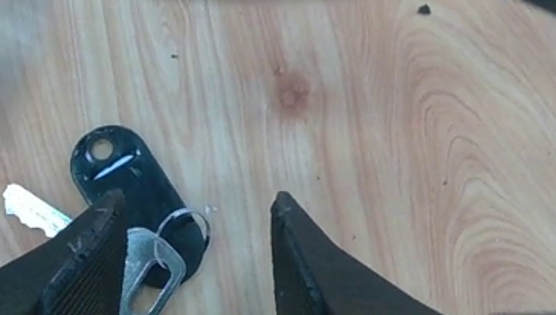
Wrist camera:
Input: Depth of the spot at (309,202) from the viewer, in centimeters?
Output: 19.2cm.
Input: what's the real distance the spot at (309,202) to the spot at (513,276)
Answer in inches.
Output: 2.5in.
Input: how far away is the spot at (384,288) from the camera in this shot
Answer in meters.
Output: 0.095m.
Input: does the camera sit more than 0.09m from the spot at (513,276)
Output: Yes.
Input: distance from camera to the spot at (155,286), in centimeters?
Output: 17.3cm.
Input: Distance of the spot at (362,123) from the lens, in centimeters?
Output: 20.4cm.
